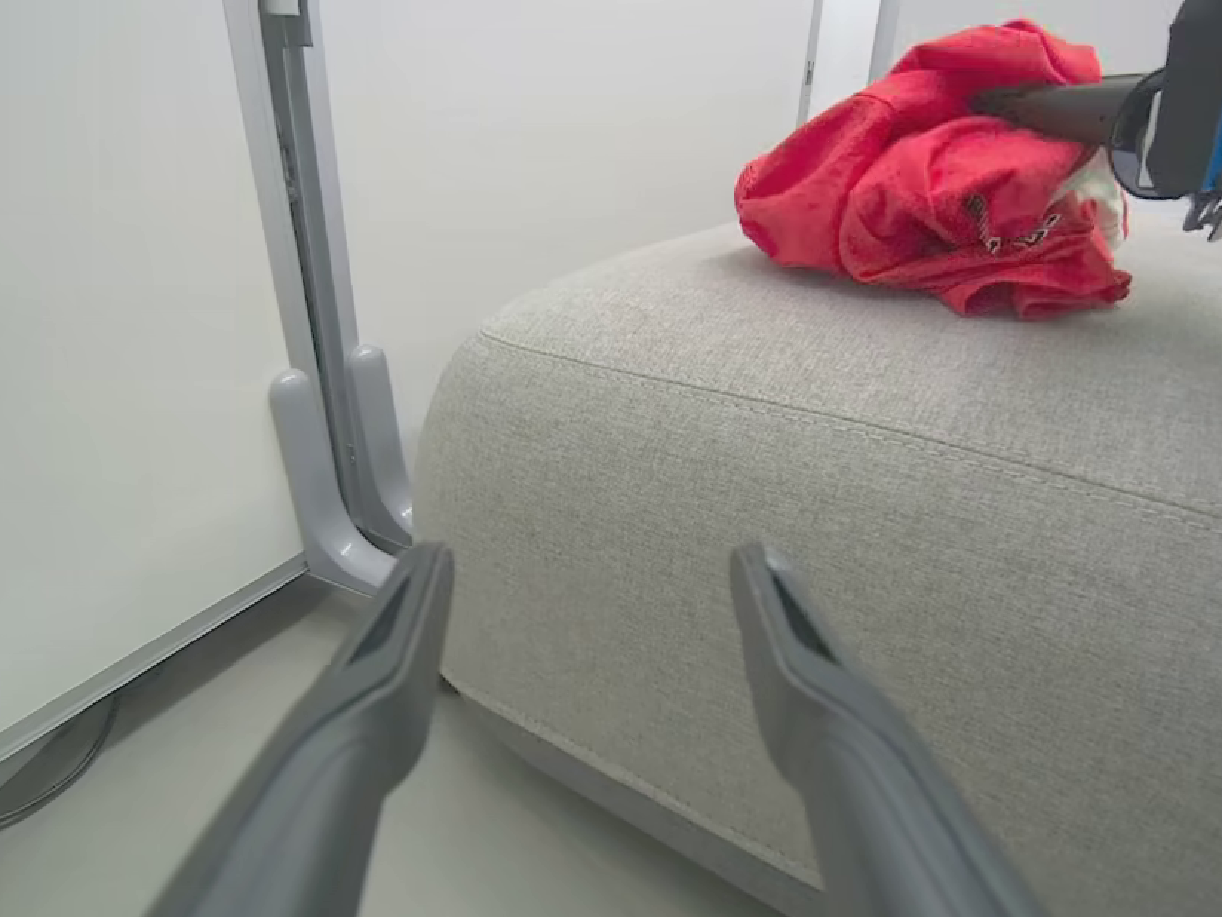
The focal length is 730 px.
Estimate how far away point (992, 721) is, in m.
0.26
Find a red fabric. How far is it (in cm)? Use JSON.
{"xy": [856, 195], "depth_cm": 31.2}
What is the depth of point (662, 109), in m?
0.96
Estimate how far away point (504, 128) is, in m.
0.72
